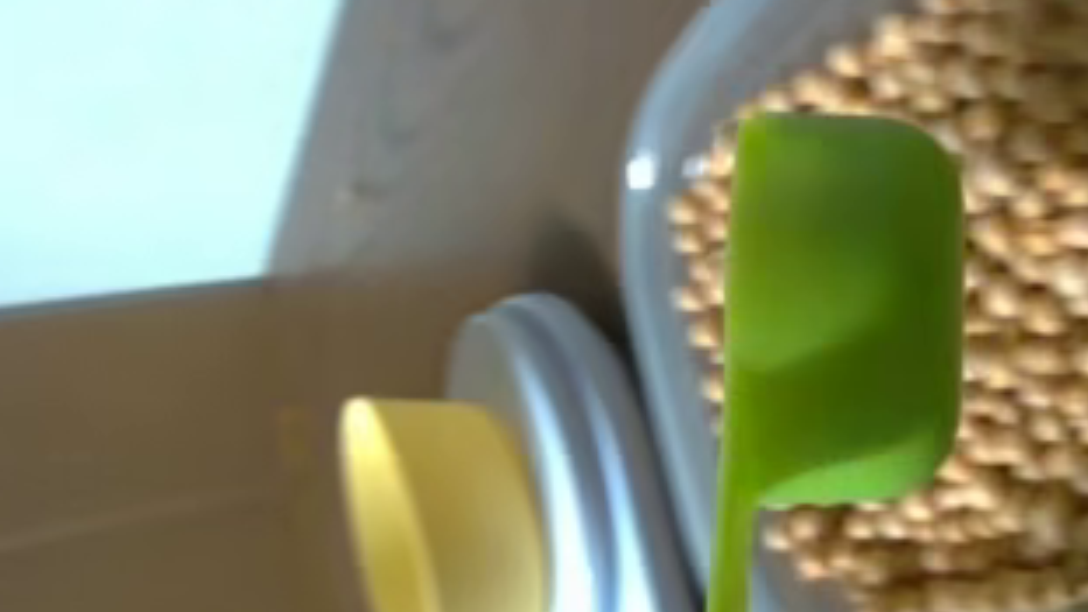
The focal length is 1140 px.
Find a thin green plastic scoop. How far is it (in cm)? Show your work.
Position in the image: (844, 250)
Opposite edges: (722, 459), (932, 471)
Apparent size = √((932 − 722)² + (471 − 459)²) = 210 px
True size ≈ 2.2 cm
Depth = focal length × true size / apparent size = 1140 × 2.2 / 210 = 11.9 cm
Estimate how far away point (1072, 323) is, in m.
0.15
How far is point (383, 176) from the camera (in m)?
0.66
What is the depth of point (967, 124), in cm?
16.4
